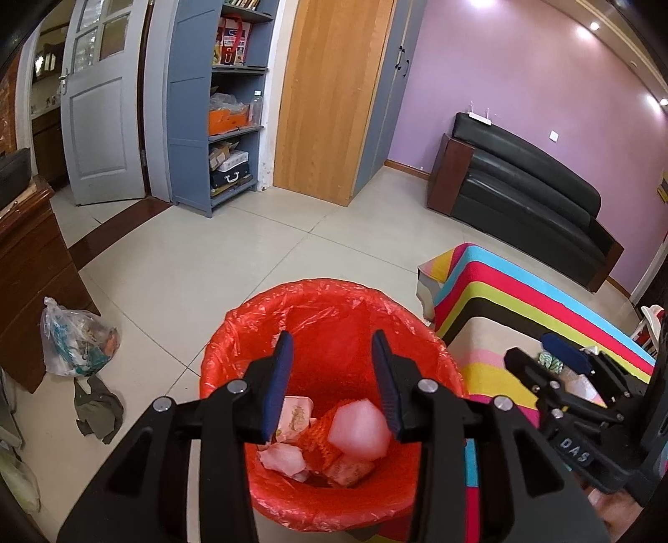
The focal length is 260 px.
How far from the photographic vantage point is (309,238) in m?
1.154

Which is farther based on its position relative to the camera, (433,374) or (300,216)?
(300,216)

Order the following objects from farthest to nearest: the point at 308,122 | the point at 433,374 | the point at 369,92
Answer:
the point at 308,122
the point at 369,92
the point at 433,374

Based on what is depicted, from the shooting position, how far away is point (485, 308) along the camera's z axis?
33.9 centimetres

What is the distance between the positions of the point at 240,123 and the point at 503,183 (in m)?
1.789

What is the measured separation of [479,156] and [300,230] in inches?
61.63

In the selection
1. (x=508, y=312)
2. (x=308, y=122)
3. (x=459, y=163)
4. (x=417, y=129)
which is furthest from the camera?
(x=417, y=129)

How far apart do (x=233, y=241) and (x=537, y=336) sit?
108.7 centimetres

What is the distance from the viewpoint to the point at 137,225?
1022 millimetres

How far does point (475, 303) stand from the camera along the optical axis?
35.0 centimetres

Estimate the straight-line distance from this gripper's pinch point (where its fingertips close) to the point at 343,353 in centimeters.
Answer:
24.2

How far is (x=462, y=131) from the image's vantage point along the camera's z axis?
1695 millimetres

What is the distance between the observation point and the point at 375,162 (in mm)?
1732

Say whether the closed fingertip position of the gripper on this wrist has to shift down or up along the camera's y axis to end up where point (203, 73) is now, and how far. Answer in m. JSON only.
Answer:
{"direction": "up", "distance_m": 0.855}

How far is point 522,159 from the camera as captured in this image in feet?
5.194

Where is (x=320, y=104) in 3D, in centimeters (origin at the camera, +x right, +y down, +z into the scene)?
(-6.3, -89.4, 113.8)

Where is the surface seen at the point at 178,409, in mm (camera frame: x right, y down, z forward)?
(-52, 45, 66)

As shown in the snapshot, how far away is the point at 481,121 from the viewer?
162.1cm

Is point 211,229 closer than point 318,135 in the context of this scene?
Yes

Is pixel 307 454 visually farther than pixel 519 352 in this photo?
Yes

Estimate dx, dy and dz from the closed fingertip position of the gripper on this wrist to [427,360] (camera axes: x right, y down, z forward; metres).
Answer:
(0.110, 0.065, 0.143)

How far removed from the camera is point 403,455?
0.250m

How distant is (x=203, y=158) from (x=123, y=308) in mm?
723

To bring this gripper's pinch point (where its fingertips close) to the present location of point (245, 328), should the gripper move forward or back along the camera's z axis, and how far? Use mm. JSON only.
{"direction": "forward", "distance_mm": 122}

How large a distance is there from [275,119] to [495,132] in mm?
1764

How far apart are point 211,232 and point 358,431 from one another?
3.474 feet

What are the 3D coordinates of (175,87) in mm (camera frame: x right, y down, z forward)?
(-721, -856, 773)
